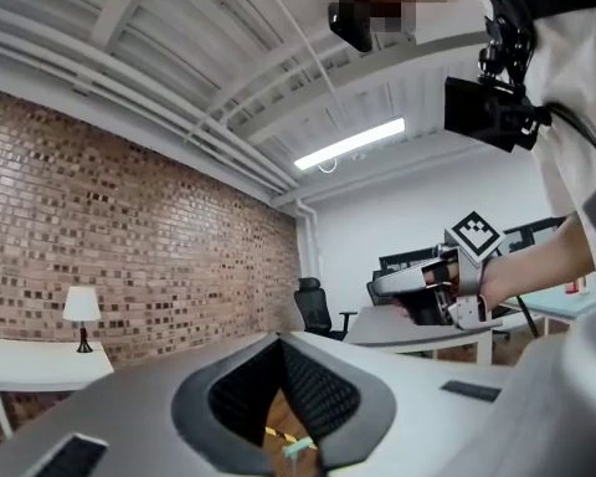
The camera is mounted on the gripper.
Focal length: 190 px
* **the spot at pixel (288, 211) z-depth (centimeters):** 328
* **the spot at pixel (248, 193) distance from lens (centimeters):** 245
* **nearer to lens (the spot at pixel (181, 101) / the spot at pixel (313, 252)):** spot at pixel (181, 101)
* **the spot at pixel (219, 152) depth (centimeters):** 187
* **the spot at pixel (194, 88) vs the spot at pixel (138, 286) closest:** spot at pixel (138, 286)
